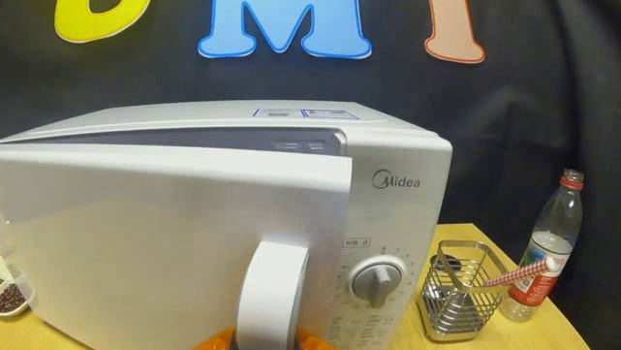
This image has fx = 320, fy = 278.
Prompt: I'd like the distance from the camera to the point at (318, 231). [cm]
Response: 11.7

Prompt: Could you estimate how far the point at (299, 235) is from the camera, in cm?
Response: 11.8

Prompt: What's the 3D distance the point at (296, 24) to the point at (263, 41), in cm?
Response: 7.8

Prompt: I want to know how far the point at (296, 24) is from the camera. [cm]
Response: 56.9

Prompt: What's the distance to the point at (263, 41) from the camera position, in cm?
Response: 57.4

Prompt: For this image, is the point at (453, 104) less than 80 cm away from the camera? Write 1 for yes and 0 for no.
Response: 1

